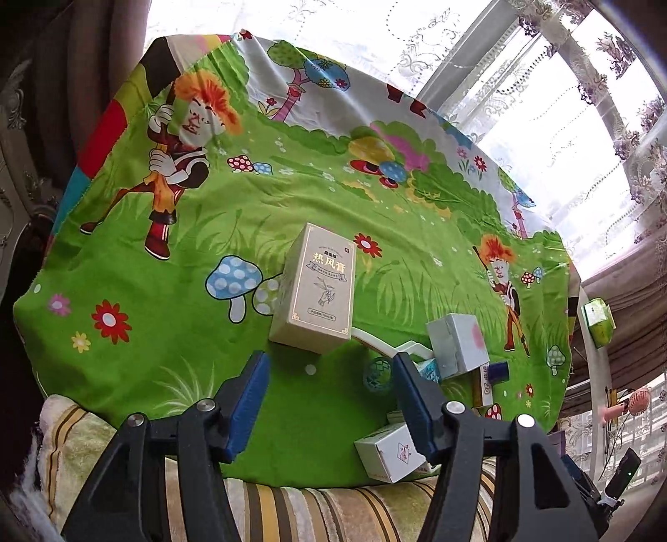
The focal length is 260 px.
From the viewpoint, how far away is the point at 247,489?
0.435 feet

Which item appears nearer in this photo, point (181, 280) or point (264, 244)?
point (181, 280)

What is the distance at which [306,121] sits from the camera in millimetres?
363

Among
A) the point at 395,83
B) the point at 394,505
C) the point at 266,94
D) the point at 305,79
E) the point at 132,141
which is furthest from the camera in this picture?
the point at 395,83

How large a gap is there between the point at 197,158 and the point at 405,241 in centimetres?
30.4

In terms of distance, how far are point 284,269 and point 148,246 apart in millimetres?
131

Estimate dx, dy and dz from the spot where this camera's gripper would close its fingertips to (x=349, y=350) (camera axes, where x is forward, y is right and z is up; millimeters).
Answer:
(111, 20, -25)

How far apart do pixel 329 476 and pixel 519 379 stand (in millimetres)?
368

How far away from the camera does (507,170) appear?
0.510m

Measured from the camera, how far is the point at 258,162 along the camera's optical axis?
31.2 cm

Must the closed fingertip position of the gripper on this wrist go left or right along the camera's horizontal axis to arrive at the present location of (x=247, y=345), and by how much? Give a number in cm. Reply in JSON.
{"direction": "left", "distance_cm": 6.7}

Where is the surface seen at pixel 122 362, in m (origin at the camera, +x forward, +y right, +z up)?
(0.137, -0.151, -0.054)

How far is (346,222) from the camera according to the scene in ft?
1.064

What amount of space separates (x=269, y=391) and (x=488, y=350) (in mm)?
322

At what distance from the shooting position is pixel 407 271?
32.9 cm

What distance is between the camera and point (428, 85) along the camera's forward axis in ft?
1.345

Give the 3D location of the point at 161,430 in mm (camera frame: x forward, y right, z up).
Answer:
(62, -55, -47)

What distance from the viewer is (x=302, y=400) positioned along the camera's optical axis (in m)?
0.201

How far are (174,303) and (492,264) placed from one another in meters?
0.538

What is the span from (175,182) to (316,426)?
28.5 centimetres

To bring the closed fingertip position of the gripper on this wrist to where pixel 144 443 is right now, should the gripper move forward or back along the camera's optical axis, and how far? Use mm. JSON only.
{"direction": "back", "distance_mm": 78}

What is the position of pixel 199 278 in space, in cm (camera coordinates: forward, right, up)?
(20.2, -11.1, 0.8)

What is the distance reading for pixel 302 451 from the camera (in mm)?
179

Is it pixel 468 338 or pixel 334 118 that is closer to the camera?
pixel 468 338

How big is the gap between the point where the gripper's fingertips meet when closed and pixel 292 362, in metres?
0.093

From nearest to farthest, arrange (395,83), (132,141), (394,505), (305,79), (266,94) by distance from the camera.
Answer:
(394,505) < (132,141) < (266,94) < (305,79) < (395,83)

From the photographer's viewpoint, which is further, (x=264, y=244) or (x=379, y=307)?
(x=379, y=307)
